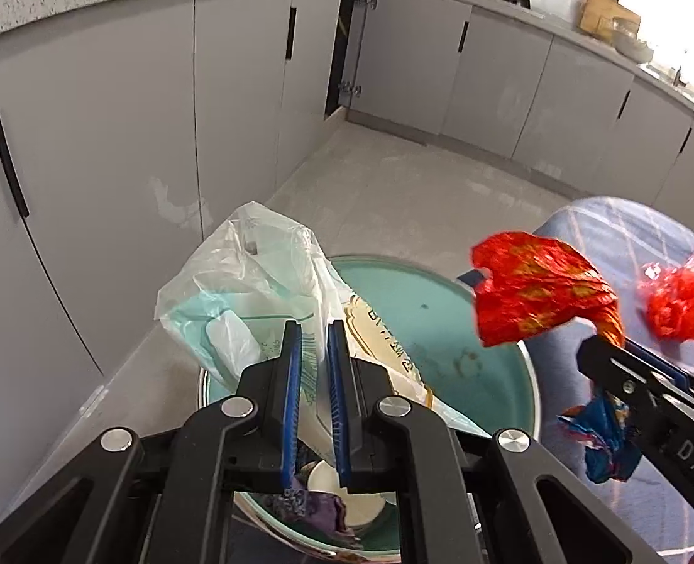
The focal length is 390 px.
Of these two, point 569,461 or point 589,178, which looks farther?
point 589,178

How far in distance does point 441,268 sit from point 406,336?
0.94m

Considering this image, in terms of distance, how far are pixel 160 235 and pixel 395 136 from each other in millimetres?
1420

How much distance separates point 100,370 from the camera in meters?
0.66

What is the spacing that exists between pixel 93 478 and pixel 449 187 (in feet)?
5.49

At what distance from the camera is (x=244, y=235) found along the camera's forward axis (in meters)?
0.14

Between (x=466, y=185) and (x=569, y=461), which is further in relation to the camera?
(x=466, y=185)

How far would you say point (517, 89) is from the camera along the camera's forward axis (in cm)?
146.9

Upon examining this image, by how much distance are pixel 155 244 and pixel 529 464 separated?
0.77 m

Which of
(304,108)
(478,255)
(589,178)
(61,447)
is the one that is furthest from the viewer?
(589,178)

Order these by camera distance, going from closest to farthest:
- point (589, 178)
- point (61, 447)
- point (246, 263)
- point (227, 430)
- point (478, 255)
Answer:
1. point (227, 430)
2. point (246, 263)
3. point (478, 255)
4. point (61, 447)
5. point (589, 178)

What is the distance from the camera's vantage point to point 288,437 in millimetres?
75

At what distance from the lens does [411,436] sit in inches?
2.79

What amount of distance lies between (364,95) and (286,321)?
183.7cm

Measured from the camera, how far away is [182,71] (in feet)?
1.81

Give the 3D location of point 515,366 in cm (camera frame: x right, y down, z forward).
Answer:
(12.3, 6.3, 26.1)

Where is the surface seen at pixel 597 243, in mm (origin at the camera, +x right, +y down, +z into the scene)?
(274, -34, 358)

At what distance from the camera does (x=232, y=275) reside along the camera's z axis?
0.13m

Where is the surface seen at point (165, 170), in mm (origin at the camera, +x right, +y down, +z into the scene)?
(-333, -201, 636)

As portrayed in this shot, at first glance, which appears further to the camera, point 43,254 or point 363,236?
point 363,236

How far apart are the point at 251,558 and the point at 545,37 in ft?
6.13

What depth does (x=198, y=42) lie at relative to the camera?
549mm

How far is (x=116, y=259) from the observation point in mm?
599
